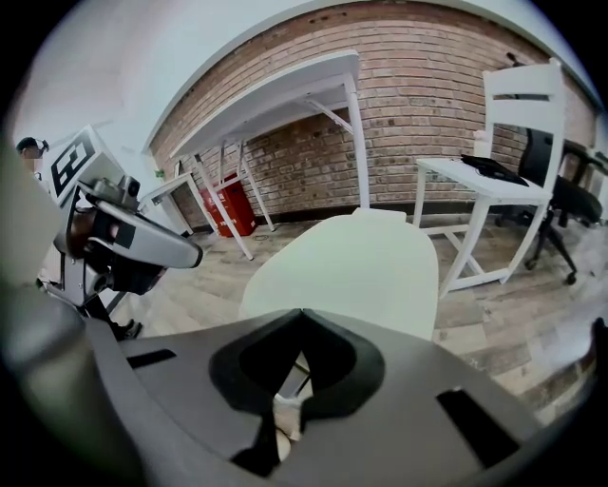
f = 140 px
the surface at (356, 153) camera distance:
0.388 m
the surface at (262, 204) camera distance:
1.023 m
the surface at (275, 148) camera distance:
0.867 m
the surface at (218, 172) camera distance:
1.094 m
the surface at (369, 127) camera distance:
0.643 m
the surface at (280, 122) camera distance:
0.617 m
